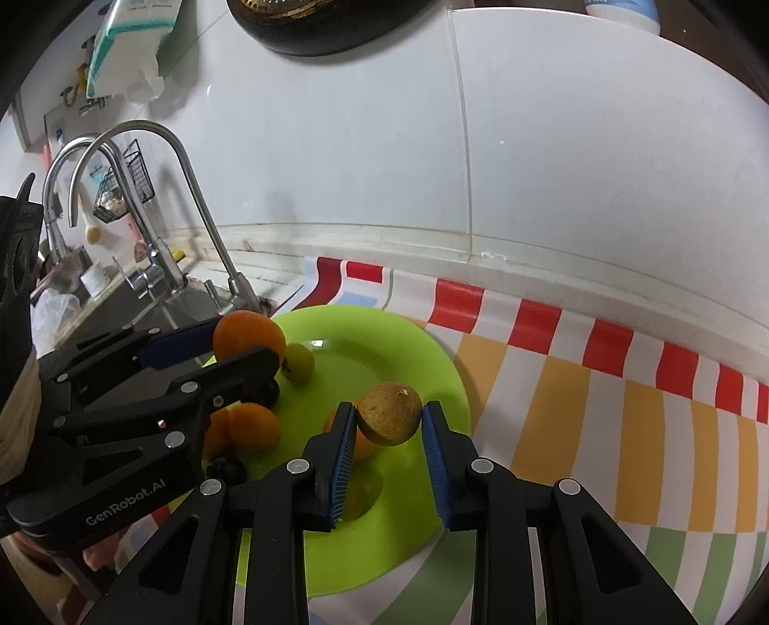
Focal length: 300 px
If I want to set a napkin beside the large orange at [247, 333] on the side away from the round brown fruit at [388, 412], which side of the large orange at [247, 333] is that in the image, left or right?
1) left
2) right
1
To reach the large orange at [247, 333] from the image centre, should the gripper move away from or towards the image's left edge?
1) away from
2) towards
2
